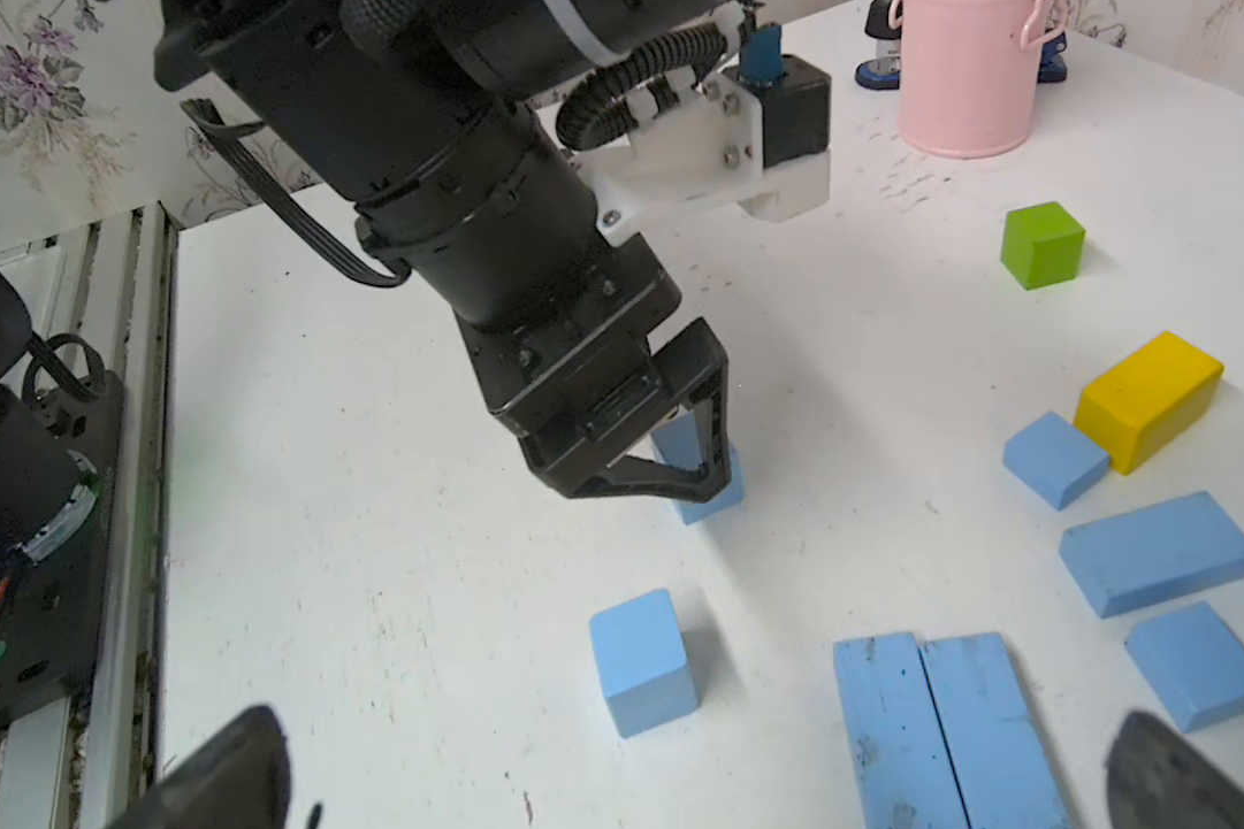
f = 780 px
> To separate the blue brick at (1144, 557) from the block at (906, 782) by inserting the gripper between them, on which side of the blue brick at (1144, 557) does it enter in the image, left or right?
left
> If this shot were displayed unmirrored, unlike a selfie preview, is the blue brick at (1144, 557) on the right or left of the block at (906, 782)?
right
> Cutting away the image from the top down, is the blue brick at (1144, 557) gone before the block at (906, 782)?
yes
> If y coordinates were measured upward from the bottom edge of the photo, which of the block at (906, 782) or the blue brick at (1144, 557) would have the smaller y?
the block
